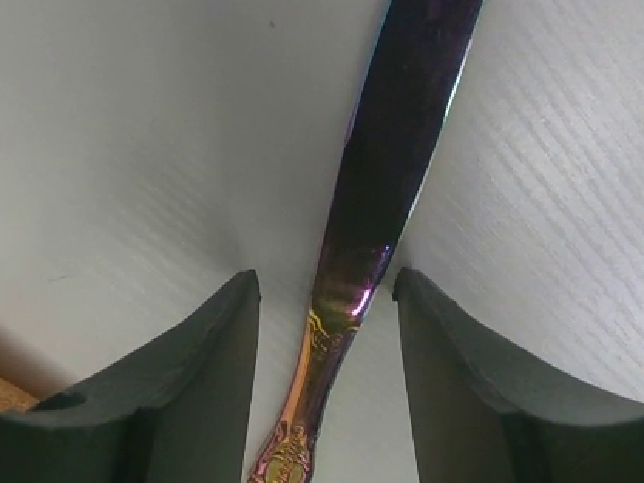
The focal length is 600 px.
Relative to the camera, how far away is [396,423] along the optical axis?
0.18 m

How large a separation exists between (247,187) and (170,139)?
2.1 cm

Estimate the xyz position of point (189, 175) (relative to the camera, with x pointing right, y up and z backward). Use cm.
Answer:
(-3.1, 1.6, -14.2)

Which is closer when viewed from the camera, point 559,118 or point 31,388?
point 559,118

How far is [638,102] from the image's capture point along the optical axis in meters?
0.12

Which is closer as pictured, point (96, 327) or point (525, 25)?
point (525, 25)

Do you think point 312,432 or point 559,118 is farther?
point 312,432

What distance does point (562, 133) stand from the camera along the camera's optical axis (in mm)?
127

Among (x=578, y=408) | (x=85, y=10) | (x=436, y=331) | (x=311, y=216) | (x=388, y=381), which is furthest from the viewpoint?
(x=388, y=381)

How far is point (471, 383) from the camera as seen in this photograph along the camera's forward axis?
3.17 inches

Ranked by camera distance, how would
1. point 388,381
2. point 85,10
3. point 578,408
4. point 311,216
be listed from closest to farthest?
point 578,408 → point 85,10 → point 311,216 → point 388,381

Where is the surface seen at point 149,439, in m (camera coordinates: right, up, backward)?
(-0.017, -0.019, -0.059)

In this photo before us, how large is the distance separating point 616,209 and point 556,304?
0.03 metres

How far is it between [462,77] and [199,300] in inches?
3.46

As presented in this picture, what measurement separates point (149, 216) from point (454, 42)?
8.3 centimetres

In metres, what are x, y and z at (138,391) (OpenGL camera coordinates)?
(-0.024, -0.019, -0.079)

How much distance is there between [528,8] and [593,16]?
1.3cm

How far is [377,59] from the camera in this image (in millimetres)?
121

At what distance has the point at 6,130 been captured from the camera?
0.14 metres

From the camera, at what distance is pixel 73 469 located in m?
0.05

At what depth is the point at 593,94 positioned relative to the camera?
0.12 m

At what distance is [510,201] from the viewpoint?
0.14 meters

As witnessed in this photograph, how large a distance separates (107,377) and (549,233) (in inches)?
4.03
